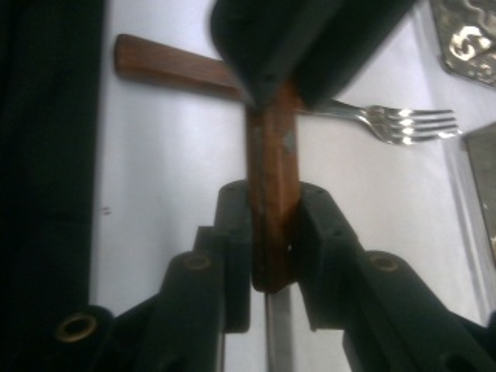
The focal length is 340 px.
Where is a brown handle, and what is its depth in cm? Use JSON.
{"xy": [149, 62], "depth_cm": 12.9}
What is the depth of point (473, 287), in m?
0.211
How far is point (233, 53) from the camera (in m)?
0.073
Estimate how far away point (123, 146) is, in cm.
12.6
